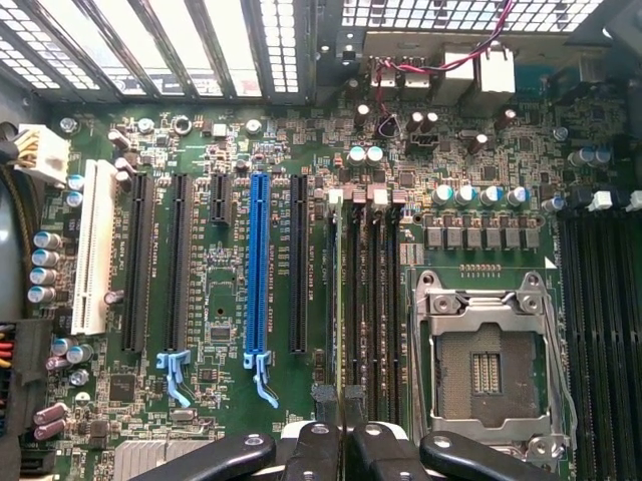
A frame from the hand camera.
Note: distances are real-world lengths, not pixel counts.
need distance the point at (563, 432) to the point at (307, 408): approx 0.129 metres
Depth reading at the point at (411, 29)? I'd say 0.187 metres.
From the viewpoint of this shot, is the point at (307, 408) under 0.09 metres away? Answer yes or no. No.
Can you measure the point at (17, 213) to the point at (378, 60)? Roughly 0.202 metres.
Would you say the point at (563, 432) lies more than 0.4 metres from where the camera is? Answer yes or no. No.
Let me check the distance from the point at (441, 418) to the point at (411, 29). Best guess: 0.190 metres.
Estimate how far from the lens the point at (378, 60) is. That's 0.205 metres.
